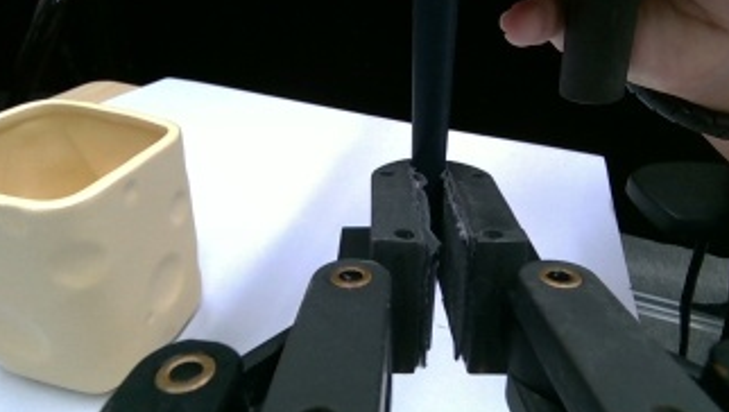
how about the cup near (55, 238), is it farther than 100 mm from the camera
yep
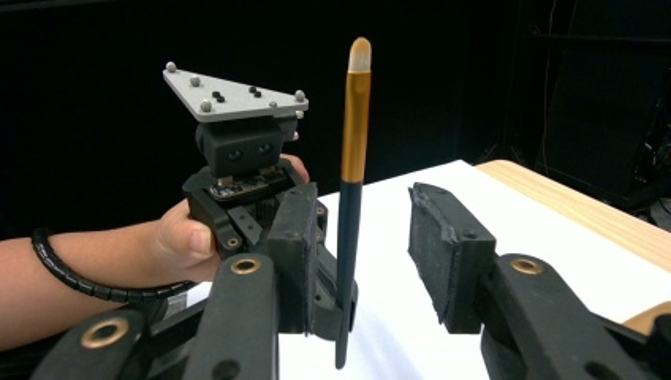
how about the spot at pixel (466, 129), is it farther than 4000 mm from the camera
nope
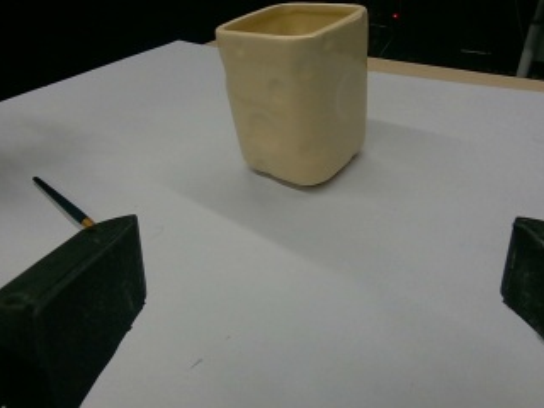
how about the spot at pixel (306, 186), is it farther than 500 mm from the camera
nope
